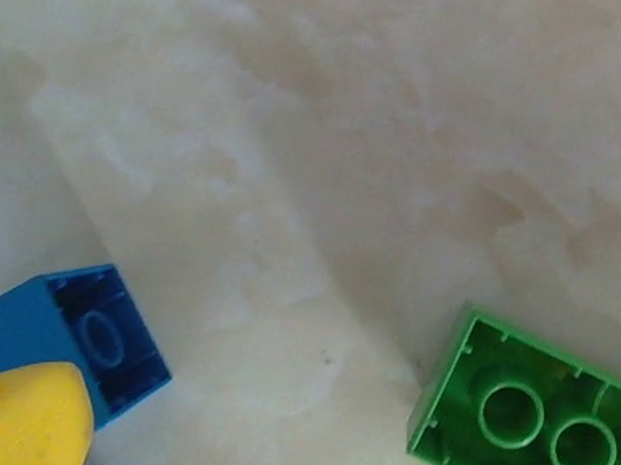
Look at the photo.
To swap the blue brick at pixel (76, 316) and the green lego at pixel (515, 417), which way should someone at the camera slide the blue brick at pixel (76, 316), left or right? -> Right.
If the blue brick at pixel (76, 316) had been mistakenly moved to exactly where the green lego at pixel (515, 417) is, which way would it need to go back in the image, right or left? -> Left.
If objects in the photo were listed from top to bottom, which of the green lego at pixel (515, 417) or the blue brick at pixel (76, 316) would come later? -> The green lego.
